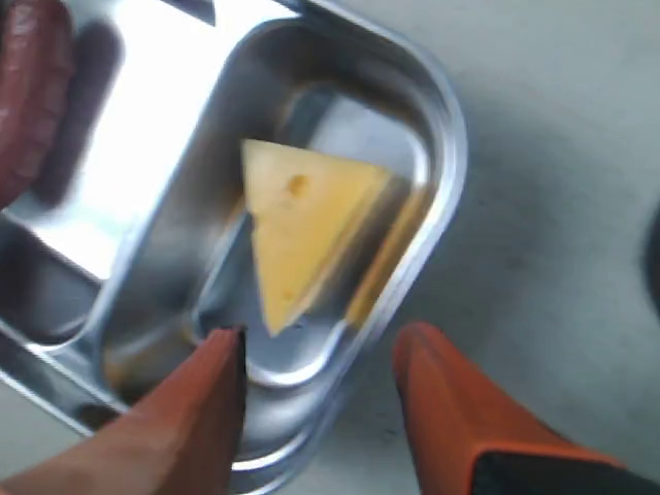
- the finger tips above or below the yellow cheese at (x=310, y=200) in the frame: Below
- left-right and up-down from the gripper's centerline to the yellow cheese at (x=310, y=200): Left: 0.5 cm / up: 1.7 cm
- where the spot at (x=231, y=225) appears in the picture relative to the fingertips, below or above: Above
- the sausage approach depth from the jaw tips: 12.3 cm
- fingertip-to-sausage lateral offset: Left: 11.7 cm
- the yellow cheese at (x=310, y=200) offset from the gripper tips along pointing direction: 7.1 cm
